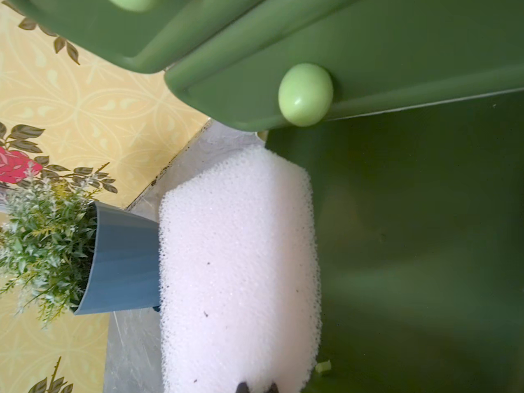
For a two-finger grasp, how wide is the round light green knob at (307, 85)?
Probably around 2.2cm.
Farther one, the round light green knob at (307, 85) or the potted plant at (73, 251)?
The potted plant is the more distant one.
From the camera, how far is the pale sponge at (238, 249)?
Depth: 10.4cm.
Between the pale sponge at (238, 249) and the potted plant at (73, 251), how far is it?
It comes to 30.0cm.
